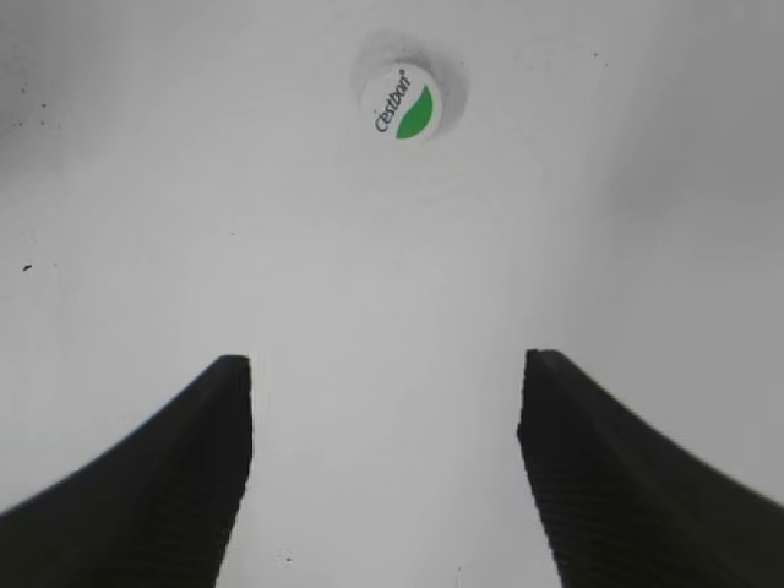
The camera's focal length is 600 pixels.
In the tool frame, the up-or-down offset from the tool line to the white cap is 3.8 centimetres up.
